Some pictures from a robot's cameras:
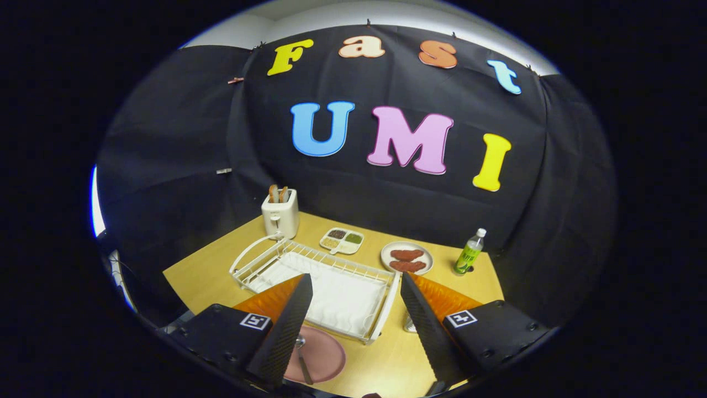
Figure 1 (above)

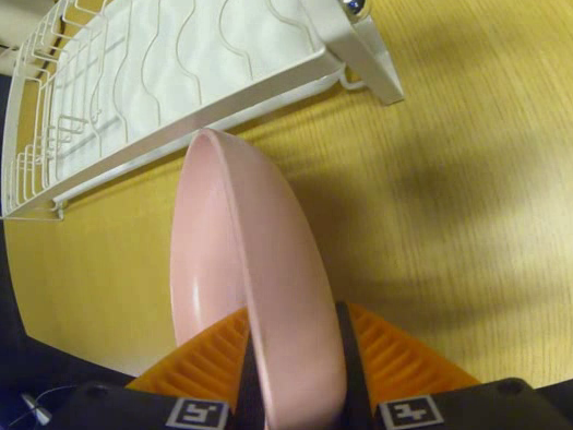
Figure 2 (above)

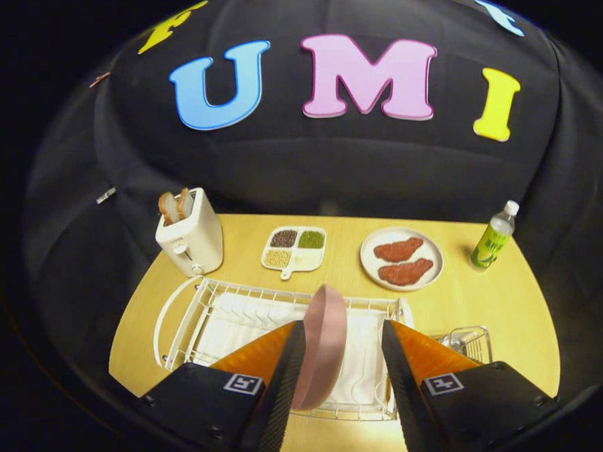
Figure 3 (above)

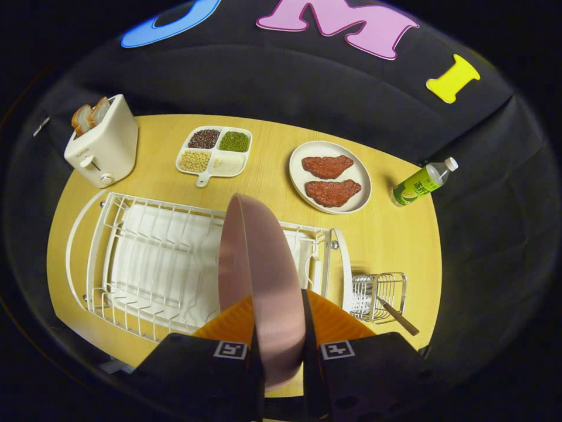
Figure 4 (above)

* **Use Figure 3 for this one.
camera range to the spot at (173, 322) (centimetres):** 41
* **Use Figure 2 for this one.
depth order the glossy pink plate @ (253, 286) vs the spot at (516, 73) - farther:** spot at (516, 73)
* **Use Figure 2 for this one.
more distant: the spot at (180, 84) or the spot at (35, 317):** spot at (35, 317)
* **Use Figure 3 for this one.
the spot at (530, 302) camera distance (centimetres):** 28
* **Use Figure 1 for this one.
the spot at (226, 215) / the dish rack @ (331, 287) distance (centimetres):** 92
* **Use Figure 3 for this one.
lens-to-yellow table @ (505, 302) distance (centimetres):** 31
